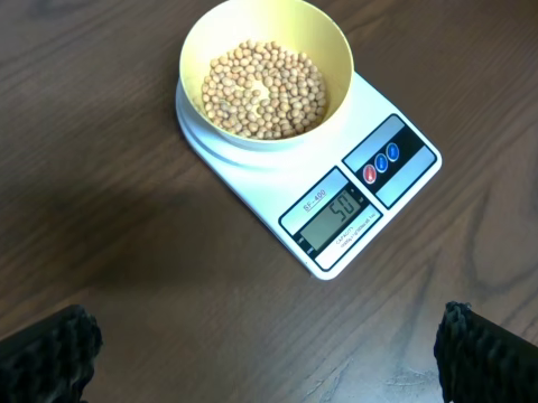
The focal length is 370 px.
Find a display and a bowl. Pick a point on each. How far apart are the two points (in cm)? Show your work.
Display: pixel (339, 212), depth ~ 28.6 cm
Bowl: pixel (286, 21), depth ~ 28.9 cm
Gap in the image plane ~ 15.7 cm
Depth gap = 28.9 - 28.6 = 0.3 cm
Total distance = sqrt(gap in the image plane**2 + depth gap**2) = sqrt(15.7**2 + 0.3**2) = 15.7 cm
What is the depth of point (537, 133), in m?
0.337
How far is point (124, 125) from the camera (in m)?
0.320
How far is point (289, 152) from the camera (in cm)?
27.6
